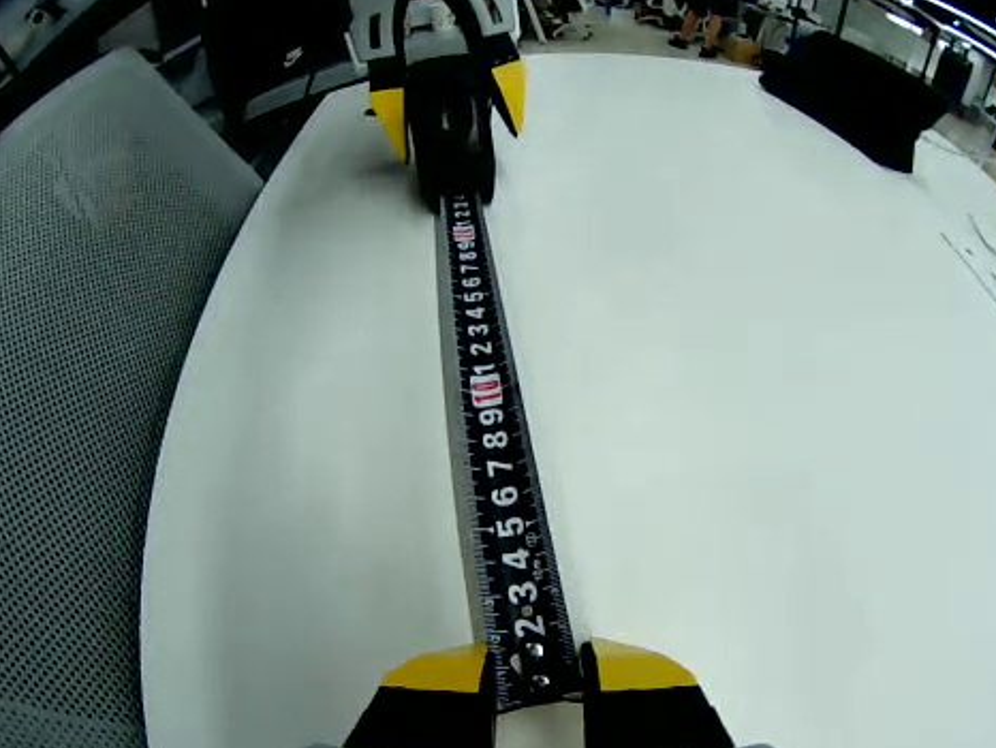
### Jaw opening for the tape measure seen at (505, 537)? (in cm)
approximately 2.6 centimeters

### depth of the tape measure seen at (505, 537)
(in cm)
approximately 13.6 centimeters

